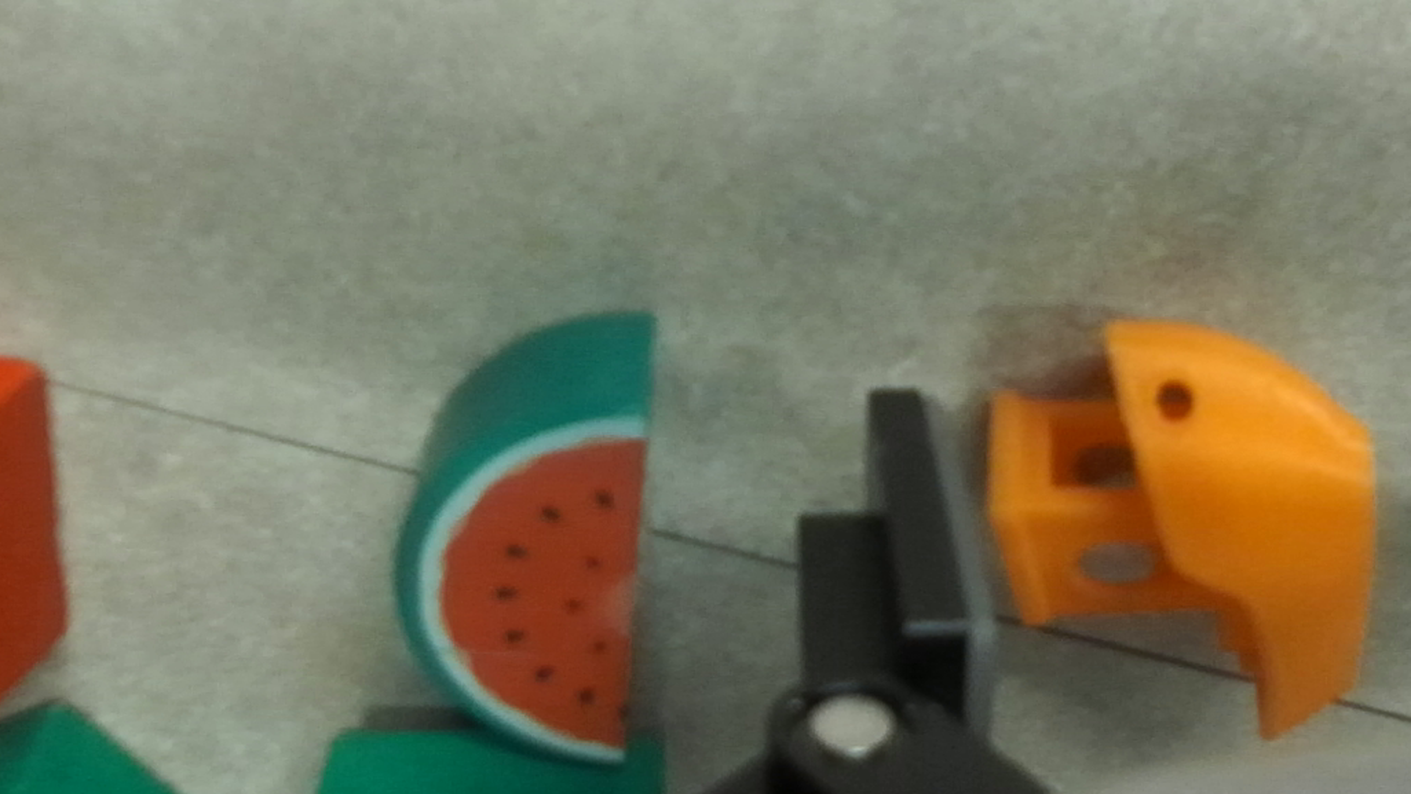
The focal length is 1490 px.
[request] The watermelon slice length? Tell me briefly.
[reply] Probably 47 mm.
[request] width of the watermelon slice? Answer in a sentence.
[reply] I'd estimate 24 mm.
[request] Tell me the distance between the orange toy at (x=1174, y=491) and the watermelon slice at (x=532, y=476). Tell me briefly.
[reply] Somewhere around 65 mm.
